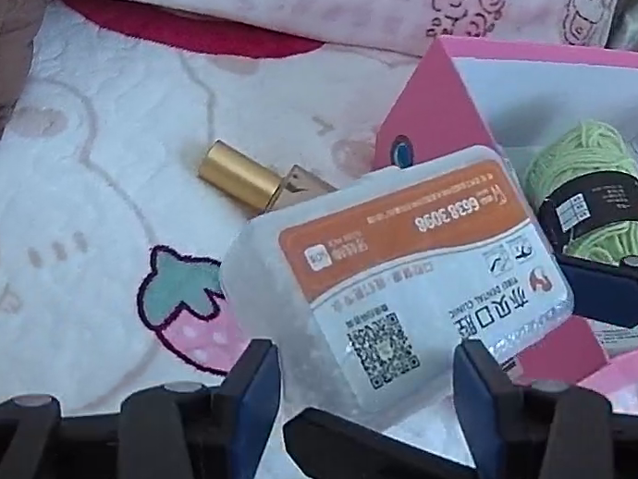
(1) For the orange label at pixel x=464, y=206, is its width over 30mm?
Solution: nope
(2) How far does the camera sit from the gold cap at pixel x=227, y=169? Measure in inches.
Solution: From the lens, the gold cap at pixel x=227, y=169 is about 15.4in away.
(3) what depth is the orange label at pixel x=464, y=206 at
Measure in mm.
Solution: The orange label at pixel x=464, y=206 sits 192mm from the camera.
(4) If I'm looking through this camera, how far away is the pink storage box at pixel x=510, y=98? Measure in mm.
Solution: The pink storage box at pixel x=510, y=98 appears at a camera distance of 466mm.
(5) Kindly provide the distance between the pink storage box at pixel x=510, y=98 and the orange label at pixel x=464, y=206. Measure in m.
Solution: From the pink storage box at pixel x=510, y=98 to the orange label at pixel x=464, y=206 it is 0.292m.
